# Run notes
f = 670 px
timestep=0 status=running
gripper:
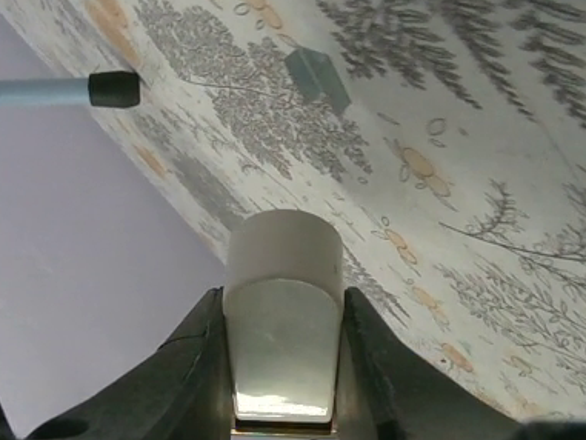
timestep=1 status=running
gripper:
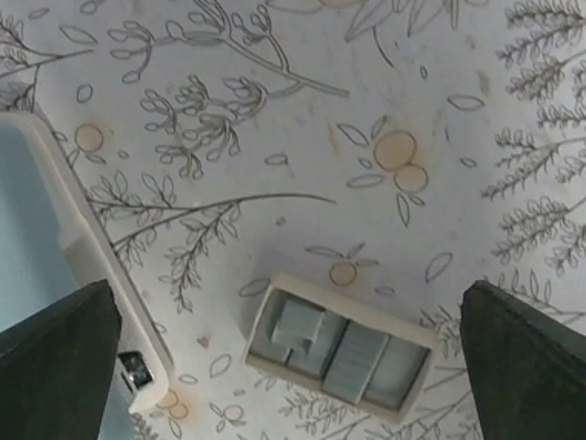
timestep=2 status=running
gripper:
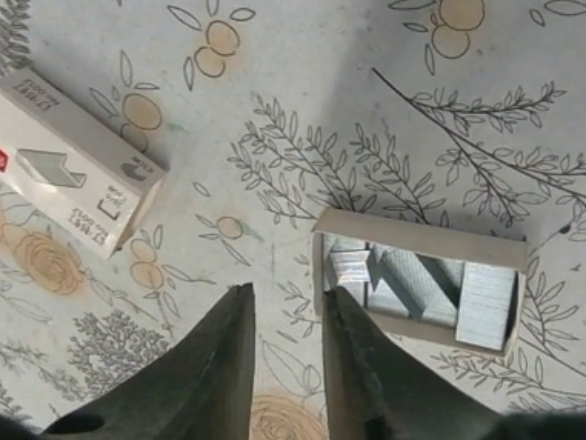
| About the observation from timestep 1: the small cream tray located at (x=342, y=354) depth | 20.5 cm |
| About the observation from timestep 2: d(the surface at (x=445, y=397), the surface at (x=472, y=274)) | 8.5 cm |
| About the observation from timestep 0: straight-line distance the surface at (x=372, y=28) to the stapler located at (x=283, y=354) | 6.8 cm |
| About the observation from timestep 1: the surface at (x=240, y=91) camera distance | 19.7 cm |
